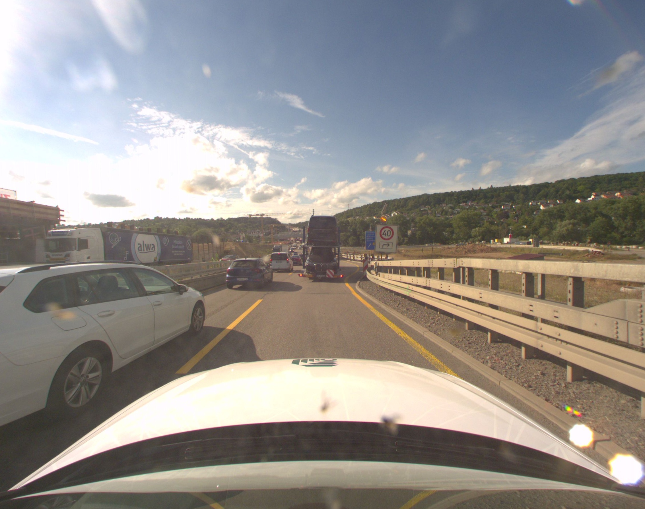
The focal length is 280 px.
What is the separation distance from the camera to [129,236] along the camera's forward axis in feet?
80.0

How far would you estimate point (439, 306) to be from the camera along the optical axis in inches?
223

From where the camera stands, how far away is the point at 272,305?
8.48 meters

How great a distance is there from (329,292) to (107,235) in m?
21.1

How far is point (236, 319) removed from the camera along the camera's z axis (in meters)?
6.70

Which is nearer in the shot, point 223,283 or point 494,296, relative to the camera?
point 494,296

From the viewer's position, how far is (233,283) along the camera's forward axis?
1221cm

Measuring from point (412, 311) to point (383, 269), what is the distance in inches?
164

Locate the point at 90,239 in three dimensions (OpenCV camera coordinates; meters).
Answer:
(-17.80, -1.17, 20.39)

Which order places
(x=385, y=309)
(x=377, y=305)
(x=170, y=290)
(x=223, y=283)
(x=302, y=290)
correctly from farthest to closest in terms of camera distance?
(x=223, y=283)
(x=302, y=290)
(x=377, y=305)
(x=385, y=309)
(x=170, y=290)

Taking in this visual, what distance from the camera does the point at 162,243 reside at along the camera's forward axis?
94.9 ft

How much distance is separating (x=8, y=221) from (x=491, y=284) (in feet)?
105

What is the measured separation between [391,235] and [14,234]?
1217 inches

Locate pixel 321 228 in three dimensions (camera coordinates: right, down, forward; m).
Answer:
(-0.05, -1.52, 16.01)

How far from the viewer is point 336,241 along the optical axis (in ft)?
53.3

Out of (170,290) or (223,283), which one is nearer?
(170,290)

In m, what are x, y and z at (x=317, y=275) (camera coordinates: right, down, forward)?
(-0.29, 1.19, 15.67)

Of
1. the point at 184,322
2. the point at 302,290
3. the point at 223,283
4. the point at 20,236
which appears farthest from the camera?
the point at 20,236

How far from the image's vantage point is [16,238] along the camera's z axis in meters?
24.8

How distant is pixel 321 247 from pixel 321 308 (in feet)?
27.6

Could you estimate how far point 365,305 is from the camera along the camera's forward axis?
848cm

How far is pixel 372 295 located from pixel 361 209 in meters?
7.29

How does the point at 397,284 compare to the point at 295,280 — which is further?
the point at 295,280
